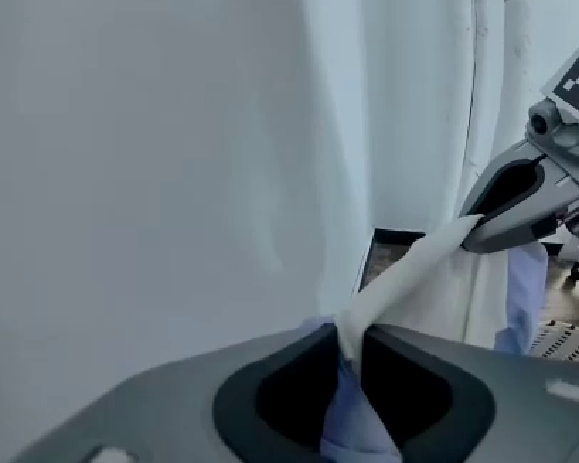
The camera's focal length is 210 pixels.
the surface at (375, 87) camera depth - 65.2 cm
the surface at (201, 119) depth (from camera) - 15.6 cm
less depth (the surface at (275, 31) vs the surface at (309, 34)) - the surface at (275, 31)
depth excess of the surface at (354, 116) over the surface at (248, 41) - 37.1 cm
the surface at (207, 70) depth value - 14.8 cm
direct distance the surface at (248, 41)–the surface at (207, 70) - 6.8 cm
